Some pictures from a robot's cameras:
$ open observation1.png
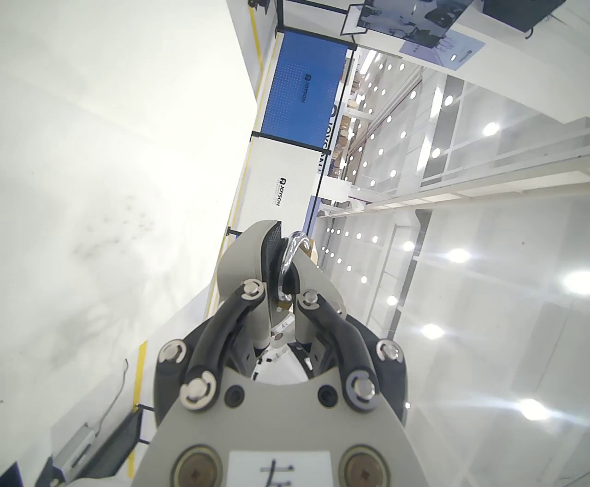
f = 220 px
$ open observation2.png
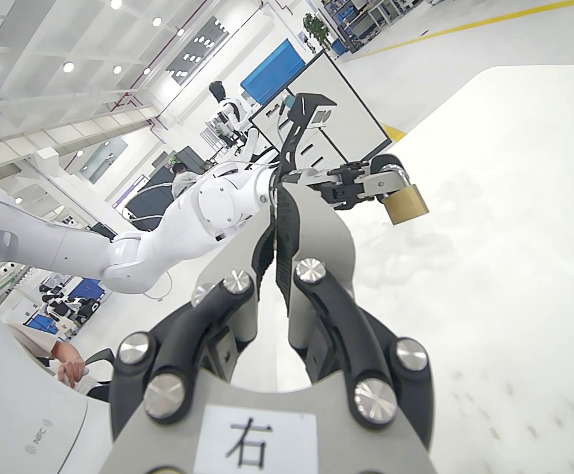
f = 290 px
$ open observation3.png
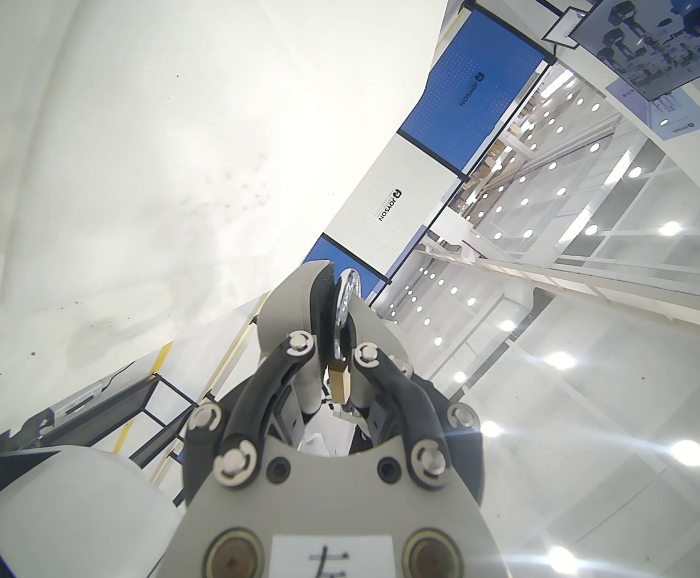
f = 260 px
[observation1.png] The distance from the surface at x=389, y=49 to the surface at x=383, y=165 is 8.30 m.
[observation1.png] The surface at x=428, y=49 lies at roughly 2.62 m from the camera.
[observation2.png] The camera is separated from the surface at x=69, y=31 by 3.51 m.
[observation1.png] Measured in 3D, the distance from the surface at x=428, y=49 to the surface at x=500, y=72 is 1.06 m.
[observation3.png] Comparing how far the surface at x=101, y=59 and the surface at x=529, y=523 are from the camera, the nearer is the surface at x=101, y=59.
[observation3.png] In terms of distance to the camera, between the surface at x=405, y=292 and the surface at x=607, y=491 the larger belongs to the surface at x=405, y=292.
